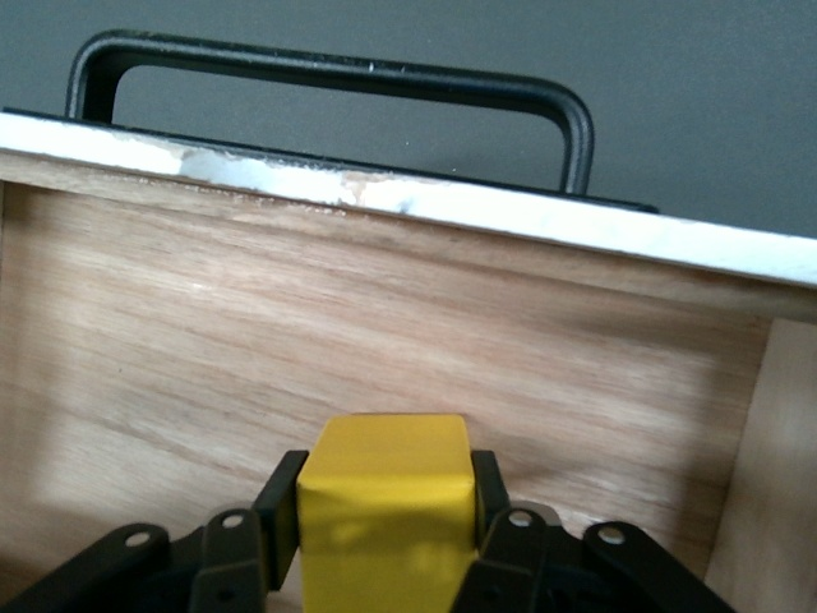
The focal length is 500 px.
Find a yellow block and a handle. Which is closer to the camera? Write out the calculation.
Yellow block: at (384, 479), depth ≈ 12.9 cm
Handle: at (115, 51), depth ≈ 15.1 cm
Depths: 12.9 < 15.1
Answer: yellow block
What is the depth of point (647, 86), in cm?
25.4
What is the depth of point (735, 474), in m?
0.168
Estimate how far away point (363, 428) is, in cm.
16.3
